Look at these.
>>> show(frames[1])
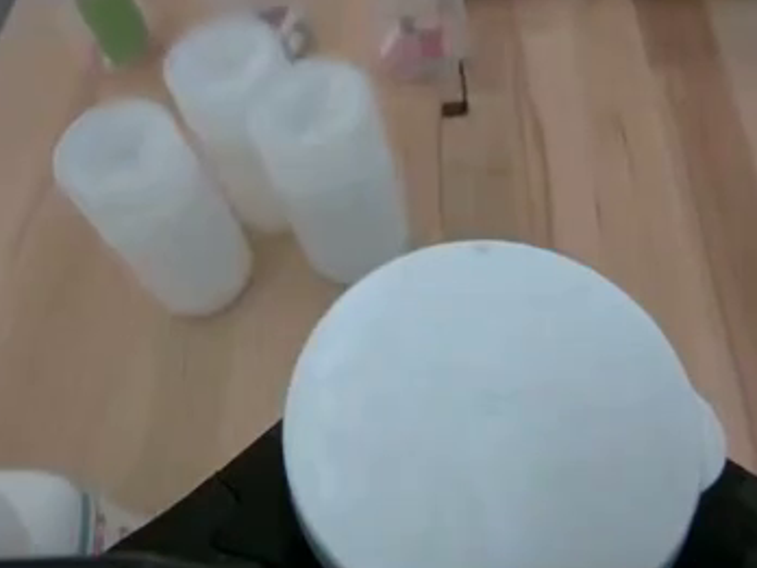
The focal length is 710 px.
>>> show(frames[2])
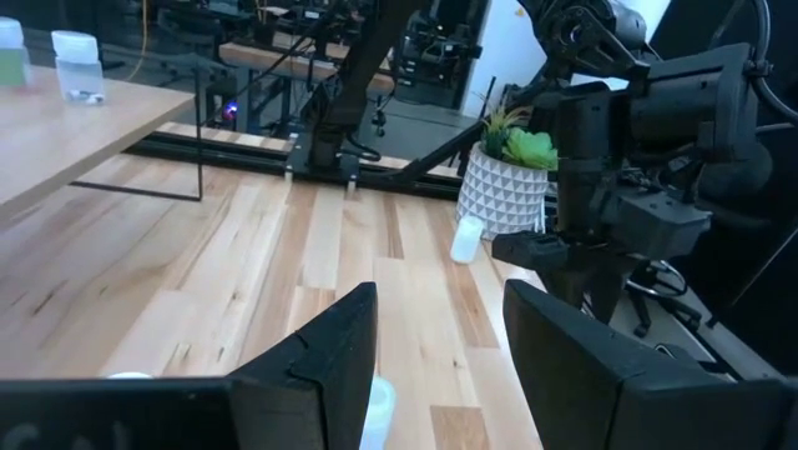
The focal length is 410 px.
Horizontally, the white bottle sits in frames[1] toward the left.
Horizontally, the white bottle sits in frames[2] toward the left.
